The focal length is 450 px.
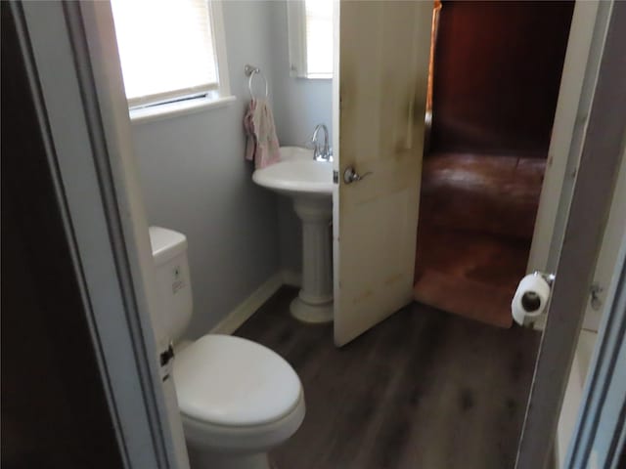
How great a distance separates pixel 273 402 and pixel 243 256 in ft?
3.76

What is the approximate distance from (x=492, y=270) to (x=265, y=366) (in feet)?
6.45

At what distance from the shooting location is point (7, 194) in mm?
561

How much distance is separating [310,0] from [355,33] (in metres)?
0.59

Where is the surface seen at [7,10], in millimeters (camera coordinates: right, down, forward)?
(-317, -232, 467)

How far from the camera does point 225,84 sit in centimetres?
201

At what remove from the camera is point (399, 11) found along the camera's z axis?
6.02ft

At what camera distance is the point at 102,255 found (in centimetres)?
61

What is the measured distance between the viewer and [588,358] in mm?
1619

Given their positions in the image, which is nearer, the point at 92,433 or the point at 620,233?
the point at 92,433

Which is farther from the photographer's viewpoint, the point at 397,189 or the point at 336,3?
the point at 397,189

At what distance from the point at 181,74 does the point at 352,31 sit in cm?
69

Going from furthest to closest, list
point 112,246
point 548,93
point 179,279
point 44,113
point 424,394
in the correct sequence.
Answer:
point 548,93 → point 424,394 → point 179,279 → point 112,246 → point 44,113

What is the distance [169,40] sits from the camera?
1701mm

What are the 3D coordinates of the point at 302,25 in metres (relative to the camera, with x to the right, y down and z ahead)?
(-0.05, -1.01, 2.18)

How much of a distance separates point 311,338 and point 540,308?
1613mm

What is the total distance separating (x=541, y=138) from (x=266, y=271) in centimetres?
435

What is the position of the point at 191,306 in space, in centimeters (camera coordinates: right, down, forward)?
(-43, 25, 159)

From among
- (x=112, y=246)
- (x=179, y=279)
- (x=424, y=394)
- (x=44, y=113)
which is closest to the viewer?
(x=44, y=113)

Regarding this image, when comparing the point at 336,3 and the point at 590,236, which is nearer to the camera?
the point at 590,236

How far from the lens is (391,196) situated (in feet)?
7.08

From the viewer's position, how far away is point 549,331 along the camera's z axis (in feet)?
2.18

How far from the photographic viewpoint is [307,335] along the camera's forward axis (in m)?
2.31
